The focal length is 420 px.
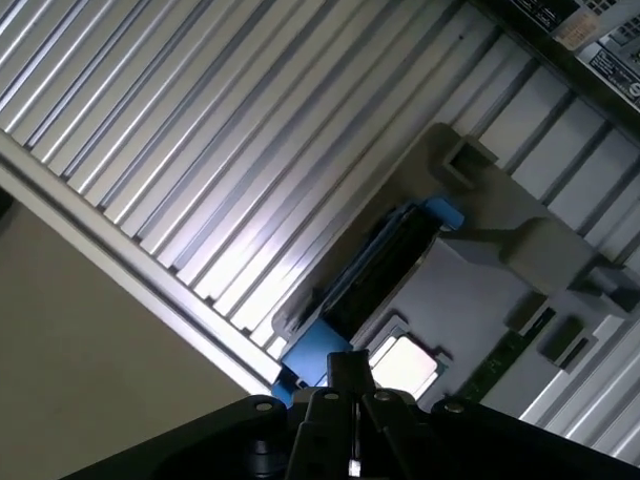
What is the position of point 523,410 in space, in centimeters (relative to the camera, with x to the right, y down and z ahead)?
(17.1, 14.3, 34.9)

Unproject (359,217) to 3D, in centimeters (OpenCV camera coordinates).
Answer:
(3.3, -1.8, 34.7)

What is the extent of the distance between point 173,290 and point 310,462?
29.7 cm

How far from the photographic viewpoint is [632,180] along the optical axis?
0.350m

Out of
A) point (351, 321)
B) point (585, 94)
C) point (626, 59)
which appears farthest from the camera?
point (585, 94)

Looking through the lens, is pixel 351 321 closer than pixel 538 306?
Yes

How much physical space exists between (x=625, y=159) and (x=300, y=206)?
276 mm

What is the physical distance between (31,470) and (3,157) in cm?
116.5

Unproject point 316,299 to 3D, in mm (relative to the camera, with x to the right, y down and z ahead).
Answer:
(-3, 50, 346)

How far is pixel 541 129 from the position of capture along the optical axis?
0.347 m

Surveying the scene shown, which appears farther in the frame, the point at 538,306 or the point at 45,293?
the point at 45,293

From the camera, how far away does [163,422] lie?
1.117 metres

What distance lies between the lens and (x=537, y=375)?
0.348 meters

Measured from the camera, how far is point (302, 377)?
0.186m

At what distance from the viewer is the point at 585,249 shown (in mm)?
349

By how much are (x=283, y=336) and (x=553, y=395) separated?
9.22 inches

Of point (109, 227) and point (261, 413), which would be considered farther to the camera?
point (109, 227)

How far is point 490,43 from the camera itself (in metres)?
0.344

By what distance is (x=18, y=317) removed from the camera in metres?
1.113

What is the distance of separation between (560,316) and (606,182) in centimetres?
11.9

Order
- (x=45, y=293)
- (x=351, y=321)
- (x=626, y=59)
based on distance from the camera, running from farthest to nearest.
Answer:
(x=45, y=293) → (x=626, y=59) → (x=351, y=321)

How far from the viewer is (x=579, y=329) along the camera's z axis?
34.3 centimetres

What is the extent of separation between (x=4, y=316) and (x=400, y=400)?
134.8 cm
